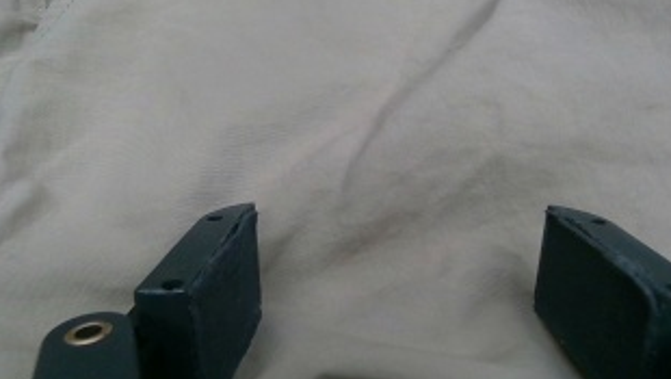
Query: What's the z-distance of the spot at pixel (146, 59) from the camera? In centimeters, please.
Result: 15.2cm
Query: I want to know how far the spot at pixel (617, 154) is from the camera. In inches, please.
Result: 4.3in
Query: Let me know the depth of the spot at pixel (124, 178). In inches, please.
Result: 4.2in
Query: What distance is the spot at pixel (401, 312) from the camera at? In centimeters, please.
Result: 9.0cm
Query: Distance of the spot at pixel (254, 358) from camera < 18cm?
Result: yep
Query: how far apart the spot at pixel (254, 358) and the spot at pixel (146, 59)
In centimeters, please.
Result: 10.7cm
